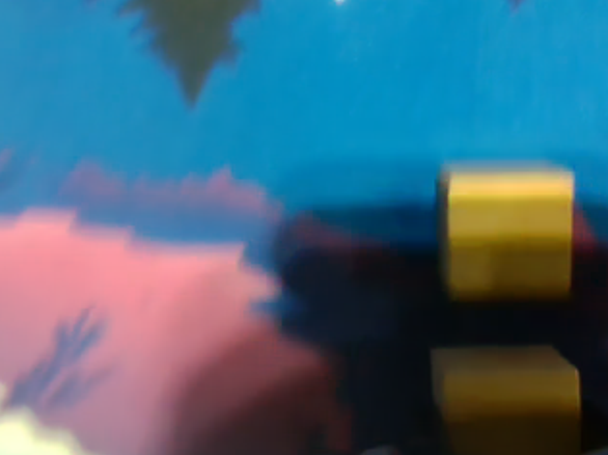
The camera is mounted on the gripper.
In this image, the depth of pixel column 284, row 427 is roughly 24.9cm.
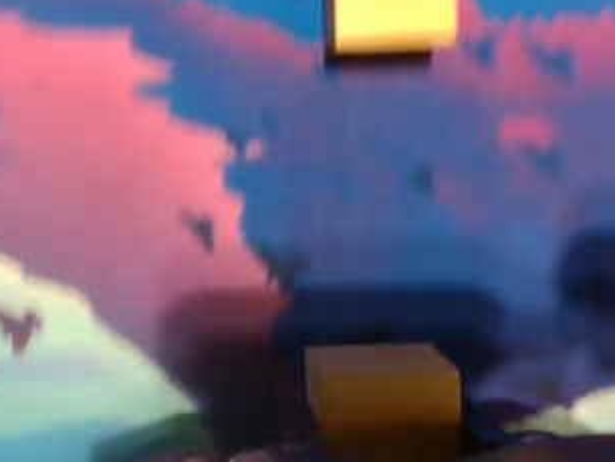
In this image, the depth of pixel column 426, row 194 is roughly 26.2cm.
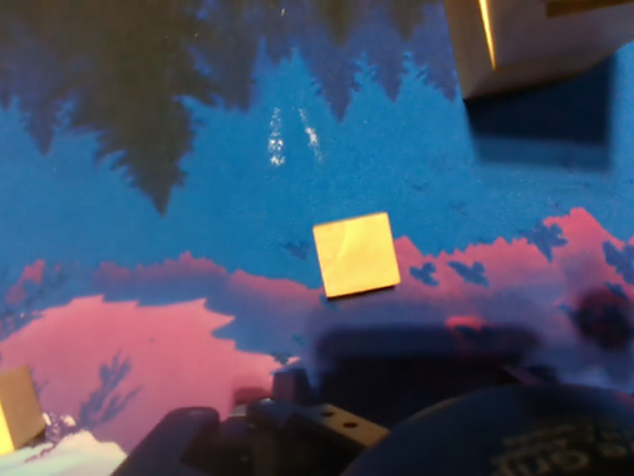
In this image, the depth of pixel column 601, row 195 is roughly 26.5cm.
